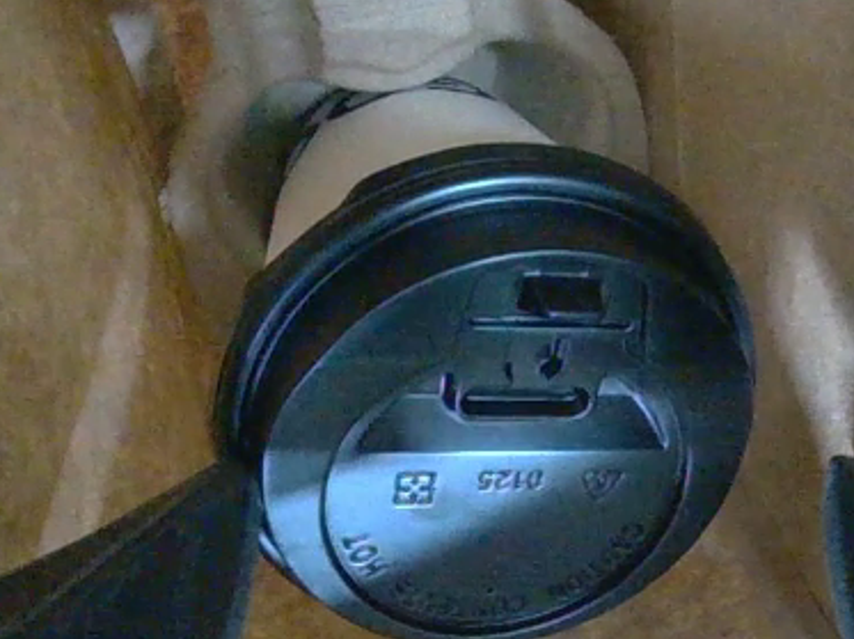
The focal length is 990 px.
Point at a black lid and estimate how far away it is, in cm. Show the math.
Pixel: (488, 363)
Edges: (262, 486), (739, 291)
Span in the image = √((739 − 262)² + (486 − 291)²) = 515 px
Physical span ≈ 7.5 cm
Distance from the camera = focal length × physical span / span in the image = 990 × 7.5 / 515 = 14.4 cm
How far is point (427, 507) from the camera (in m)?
0.144
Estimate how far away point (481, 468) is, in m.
0.143
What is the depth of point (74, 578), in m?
0.095
